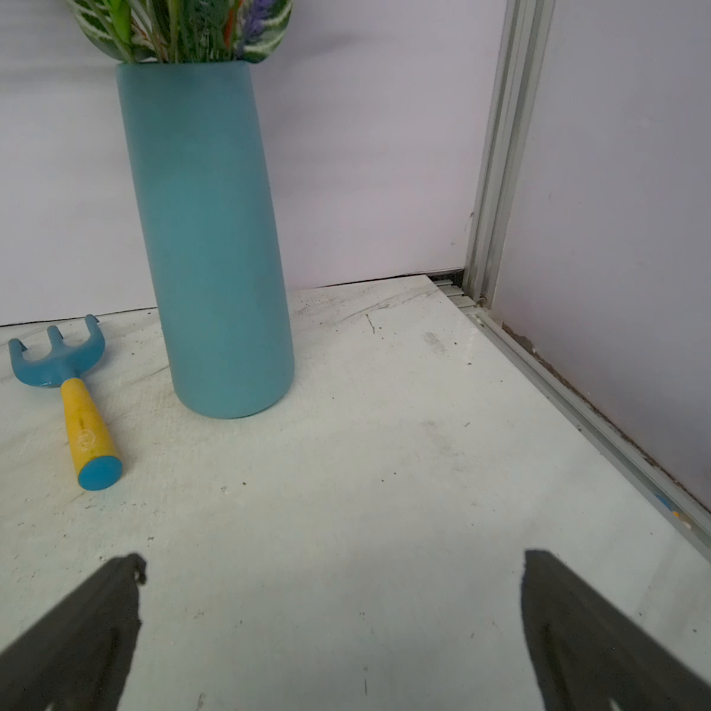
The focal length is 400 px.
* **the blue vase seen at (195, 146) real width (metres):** 0.08
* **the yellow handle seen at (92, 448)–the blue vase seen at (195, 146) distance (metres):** 0.18
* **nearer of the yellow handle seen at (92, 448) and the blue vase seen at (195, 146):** blue vase
